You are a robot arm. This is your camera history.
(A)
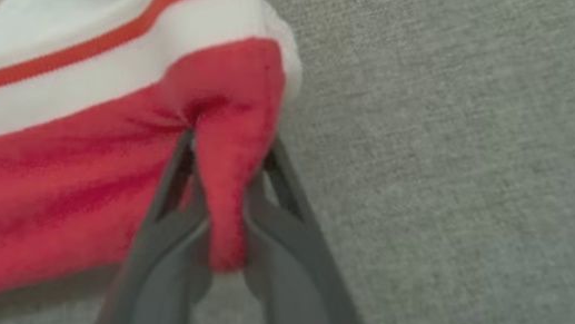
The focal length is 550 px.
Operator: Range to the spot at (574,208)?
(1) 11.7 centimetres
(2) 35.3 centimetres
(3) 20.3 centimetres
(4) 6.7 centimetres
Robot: (1)
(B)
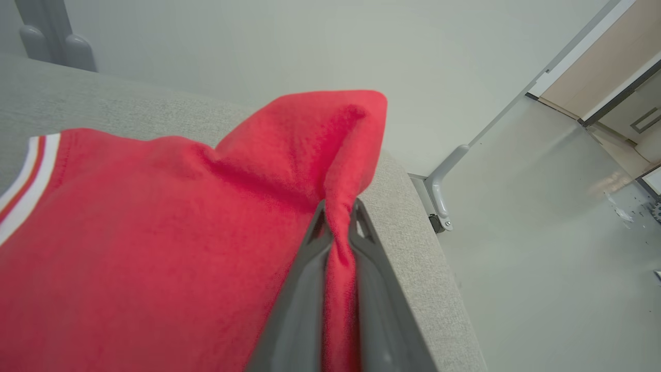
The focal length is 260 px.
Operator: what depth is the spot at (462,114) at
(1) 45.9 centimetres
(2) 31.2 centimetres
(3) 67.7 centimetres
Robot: (3)
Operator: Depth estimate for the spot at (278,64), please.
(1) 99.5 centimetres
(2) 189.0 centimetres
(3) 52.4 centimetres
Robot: (3)
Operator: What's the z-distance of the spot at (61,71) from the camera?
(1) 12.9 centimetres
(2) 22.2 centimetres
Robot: (2)
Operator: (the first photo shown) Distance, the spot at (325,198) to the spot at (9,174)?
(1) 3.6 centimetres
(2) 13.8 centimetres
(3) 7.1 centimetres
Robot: (3)
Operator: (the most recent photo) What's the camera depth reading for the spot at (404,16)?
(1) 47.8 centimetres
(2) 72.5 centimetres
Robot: (1)
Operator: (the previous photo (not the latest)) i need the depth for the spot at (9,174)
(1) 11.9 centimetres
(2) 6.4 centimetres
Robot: (1)
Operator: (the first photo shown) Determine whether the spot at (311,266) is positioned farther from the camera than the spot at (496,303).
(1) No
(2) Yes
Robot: (1)
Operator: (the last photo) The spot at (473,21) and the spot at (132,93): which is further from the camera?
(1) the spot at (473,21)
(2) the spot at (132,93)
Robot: (1)
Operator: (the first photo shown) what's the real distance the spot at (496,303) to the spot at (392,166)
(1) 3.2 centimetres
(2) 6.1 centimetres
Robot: (1)
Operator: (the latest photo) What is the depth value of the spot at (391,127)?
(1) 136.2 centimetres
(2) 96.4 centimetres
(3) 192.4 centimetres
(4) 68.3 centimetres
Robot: (4)
